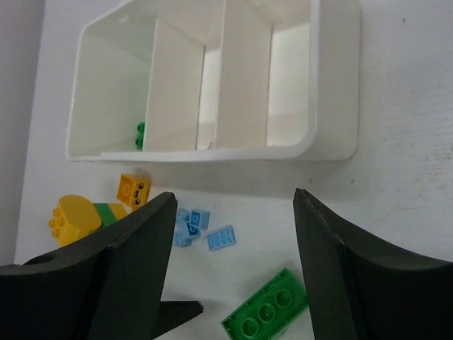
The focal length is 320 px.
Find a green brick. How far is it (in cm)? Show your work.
Location: (263, 317)
Edges: (251, 296), (282, 331)
Span in the image = sqrt((282 - 251)^2 + (331 - 296)^2) = 47 px
Real span: about 3.3 cm
Depth = focal length * real span / span in the image = 320 * 3.3 / 47 = 22.5 cm
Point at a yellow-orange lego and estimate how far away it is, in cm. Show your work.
Location: (134, 187)
Edges: (130, 206), (136, 176)
Span in the image = sqrt((136 - 130)^2 + (206 - 176)^2) = 31 px
Real span: about 3.5 cm
Depth = focal length * real span / span in the image = 320 * 3.5 / 31 = 36.1 cm
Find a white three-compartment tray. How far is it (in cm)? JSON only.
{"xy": [232, 56], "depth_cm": 23.7}
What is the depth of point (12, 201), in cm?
71.0
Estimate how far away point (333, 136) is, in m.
0.173
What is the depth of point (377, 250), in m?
0.079
